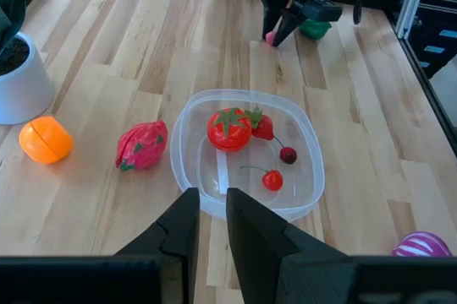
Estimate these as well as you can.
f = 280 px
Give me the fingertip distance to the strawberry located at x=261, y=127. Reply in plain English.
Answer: roughly 0.263 m
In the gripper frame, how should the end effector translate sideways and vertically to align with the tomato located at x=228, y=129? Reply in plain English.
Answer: In the gripper's frame, pointing the fingers straight at the tomato located at x=228, y=129 calls for a shift of 0.032 m right and 0.029 m down.
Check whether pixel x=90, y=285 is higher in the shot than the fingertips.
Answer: No.
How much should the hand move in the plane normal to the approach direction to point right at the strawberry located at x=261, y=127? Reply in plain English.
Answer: It's 0.078 m right and 0.031 m down in the gripper's frame.
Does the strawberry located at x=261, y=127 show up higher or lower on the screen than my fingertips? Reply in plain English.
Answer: In the image, the strawberry located at x=261, y=127 appears higher than the fingertips.
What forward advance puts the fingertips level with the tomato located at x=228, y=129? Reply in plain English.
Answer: 0.229 m or so.
